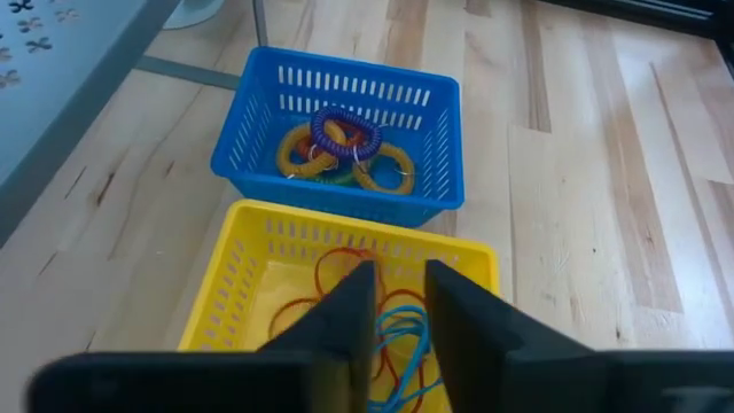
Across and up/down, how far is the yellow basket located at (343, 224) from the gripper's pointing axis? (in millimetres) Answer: 25 to the left / 24 down
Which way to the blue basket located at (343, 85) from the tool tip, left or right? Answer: left
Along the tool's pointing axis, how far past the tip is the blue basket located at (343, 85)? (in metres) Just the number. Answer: 0.205
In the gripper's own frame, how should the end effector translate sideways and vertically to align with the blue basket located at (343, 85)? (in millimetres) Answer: 31 to the left / 48 up
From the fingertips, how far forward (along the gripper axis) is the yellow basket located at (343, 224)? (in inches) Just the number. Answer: 3.8
